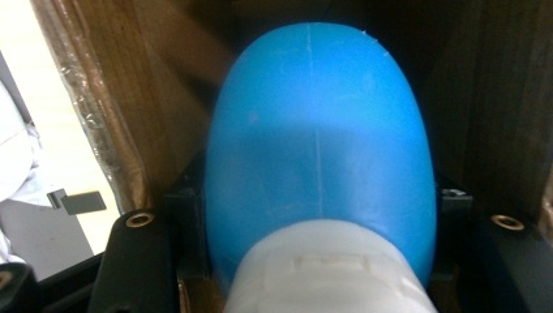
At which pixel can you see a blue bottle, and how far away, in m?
(320,137), 0.068 m

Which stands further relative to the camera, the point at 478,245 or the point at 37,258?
the point at 37,258

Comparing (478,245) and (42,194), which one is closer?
(478,245)

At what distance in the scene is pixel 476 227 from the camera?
0.228 feet

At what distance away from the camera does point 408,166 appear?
72mm

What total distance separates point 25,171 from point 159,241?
4.265 ft

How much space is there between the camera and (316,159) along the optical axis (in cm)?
6.7

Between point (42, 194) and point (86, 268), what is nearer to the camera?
point (86, 268)

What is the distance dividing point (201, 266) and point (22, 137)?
49.16 inches

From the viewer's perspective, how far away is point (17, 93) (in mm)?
976

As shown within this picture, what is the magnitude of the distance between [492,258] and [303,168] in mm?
46

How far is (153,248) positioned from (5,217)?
1.535 metres

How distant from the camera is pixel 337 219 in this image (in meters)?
0.065

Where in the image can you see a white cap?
[326, 274]

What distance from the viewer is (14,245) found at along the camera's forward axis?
3.906 ft

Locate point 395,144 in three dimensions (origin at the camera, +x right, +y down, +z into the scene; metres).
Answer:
(0.030, -0.003, 0.071)

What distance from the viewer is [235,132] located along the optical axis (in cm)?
7.3

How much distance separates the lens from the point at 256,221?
0.222 feet

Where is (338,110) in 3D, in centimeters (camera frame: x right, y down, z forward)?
(1.5, -1.1, 6.9)
